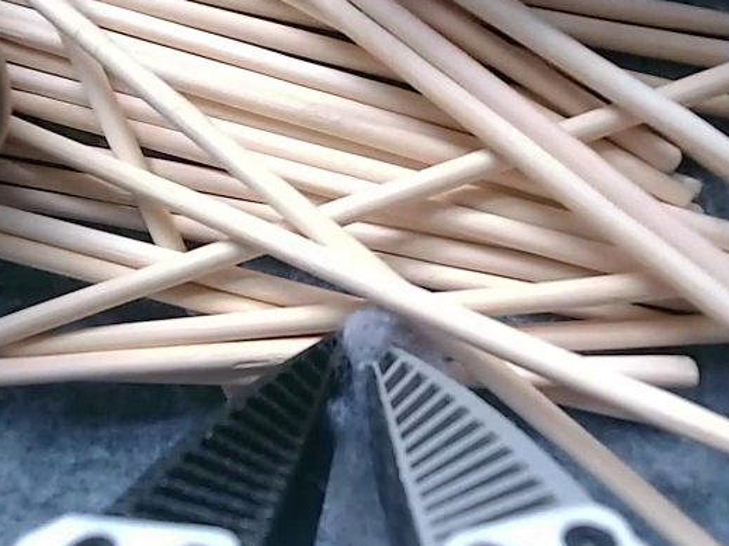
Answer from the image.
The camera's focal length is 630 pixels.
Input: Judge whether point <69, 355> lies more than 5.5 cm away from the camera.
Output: Yes
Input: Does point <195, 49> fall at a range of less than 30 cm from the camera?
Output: Yes
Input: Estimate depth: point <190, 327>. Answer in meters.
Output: About 0.131 m
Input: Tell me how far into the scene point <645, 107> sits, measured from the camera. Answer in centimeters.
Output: About 11.3 cm
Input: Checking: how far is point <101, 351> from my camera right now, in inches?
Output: About 5.3 in
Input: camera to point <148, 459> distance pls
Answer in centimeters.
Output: About 14.4 cm
